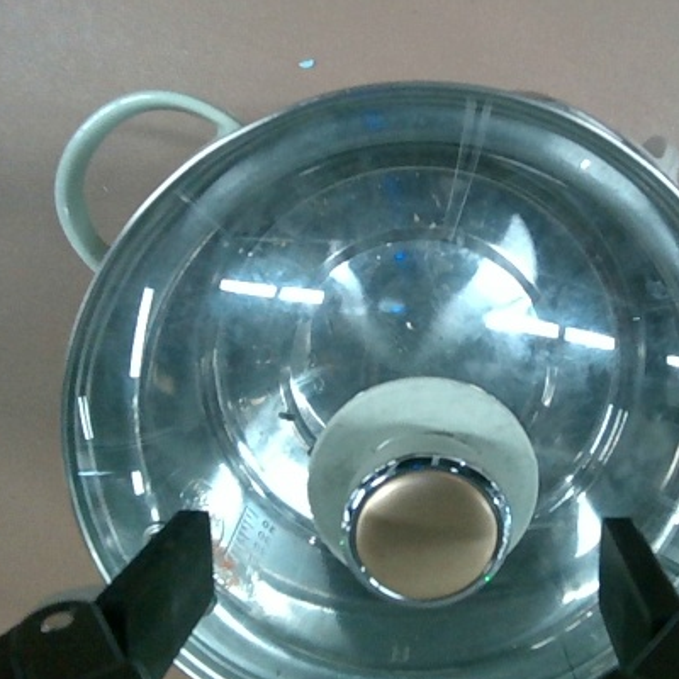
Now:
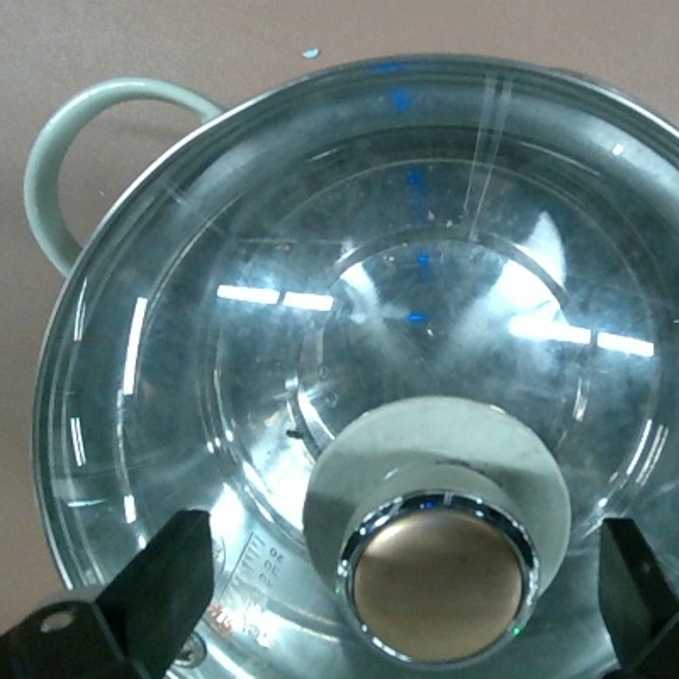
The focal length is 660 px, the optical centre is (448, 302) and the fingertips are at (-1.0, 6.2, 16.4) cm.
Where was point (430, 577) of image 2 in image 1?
[419, 527]
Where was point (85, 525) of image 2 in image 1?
[102, 492]
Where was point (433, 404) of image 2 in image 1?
[423, 383]
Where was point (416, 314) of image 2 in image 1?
[400, 308]
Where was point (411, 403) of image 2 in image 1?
[404, 382]
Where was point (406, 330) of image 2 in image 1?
[391, 321]
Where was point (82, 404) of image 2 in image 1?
[102, 385]
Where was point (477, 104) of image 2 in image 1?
[459, 123]
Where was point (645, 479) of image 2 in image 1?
[607, 458]
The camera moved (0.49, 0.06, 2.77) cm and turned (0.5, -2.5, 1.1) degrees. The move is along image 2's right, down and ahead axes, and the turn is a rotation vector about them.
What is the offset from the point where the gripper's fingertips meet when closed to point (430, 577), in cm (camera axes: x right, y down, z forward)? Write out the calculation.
In image 1: (419, 527)
Lens distortion: small
Without the rotation = (419, 527) rotated by (-0.5, 2.5, -1.1) degrees = (452, 534)
Parallax in y = 534 - 577 = -43 px
Pixels from centre = 534 - 302 = 232 px
Depth = (focal length * move down - pixels from centre * move ahead) / parallax = (660 * 0.06 - 232 * 2.77) / (-43) = (39.6 - 642.64) / (-43) = -603.04 / (-43) = 14.0 cm
Right of the camera = (x - centre x) * depth / focal length = (430 - 448) * 14.0 / 660 = -0.4 cm
Down from the camera = (y - centre y) * depth / focal length = (577 - 302) * 14.0 / 660 = 5.8 cm
From the fingertips = (right, down, depth) - fingertips = (-0.4, 5.8, 14.0) - (-1.0, 6.2, 16.4) = (0.6, -0.4, -2.4) cm
Between the fingers? yes
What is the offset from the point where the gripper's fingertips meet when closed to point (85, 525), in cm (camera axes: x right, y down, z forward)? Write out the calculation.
In image 1: (102, 492)
Lens distortion: small
Without the rotation = (102, 492) rotated by (-0.5, 2.5, -1.1) degrees = (141, 500)
Parallax in x = 141 - 85 = 56 px
Pixels from centre = 141 - 448 = -307 px
Depth = (focal length * move right - pixels from centre * move ahead) / parallax = (660 * 0.49 - (-307) * 2.77) / 56 = (323.4 - (-850.39)) / 56 = 1173.79 / 56 = 21.0 cm
Right of the camera = (x - centre x) * depth / focal length = (85 - 448) * 21.0 / 660 = -11.6 cm
Down from the camera = (y - centre y) * depth / focal length = (525 - 302) * 21.0 / 660 = 7.1 cm
From the fingertips = (right, down, depth) - fingertips = (-11.6, 7.1, 21.0) - (-1.0, 6.2, 16.4) = (-10.6, 0.9, 4.6) cm
Between the fingers? no
